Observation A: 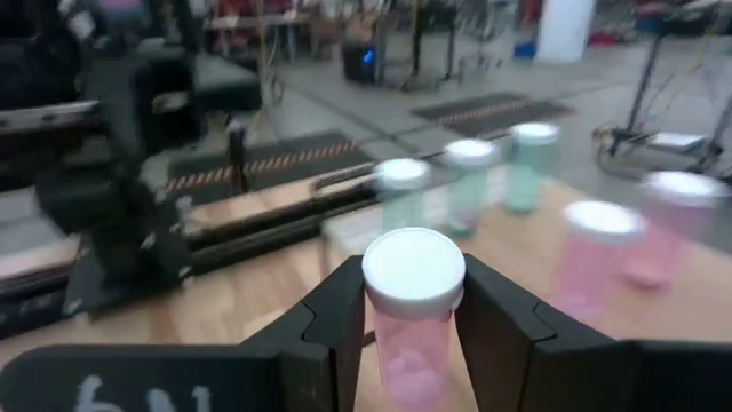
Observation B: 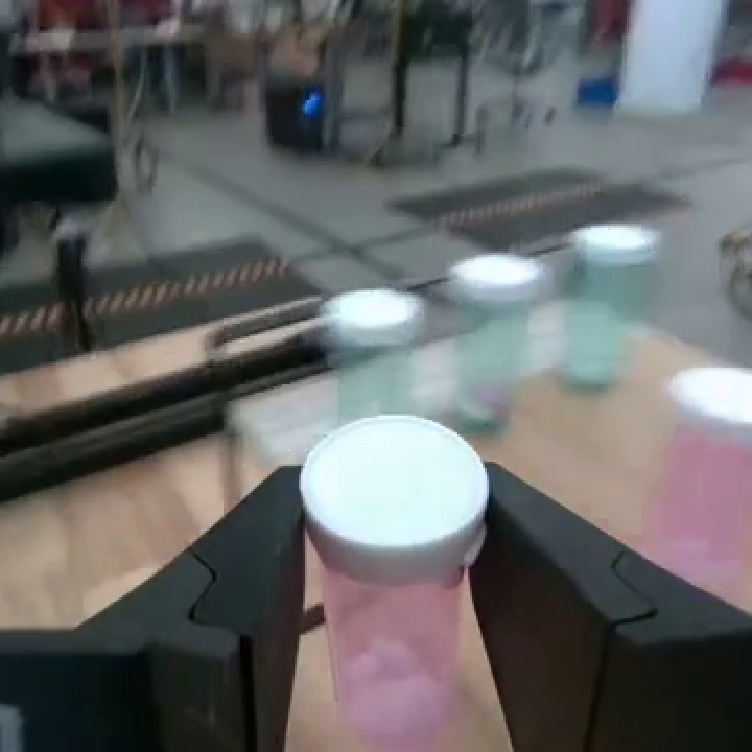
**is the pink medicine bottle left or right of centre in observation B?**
right

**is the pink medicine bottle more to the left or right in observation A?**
right

